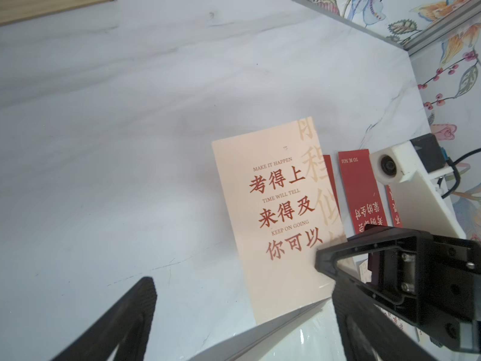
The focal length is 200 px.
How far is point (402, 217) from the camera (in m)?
0.194
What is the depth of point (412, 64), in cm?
62.5
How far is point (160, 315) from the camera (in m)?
0.173
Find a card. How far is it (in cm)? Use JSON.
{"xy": [280, 198], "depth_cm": 16.7}
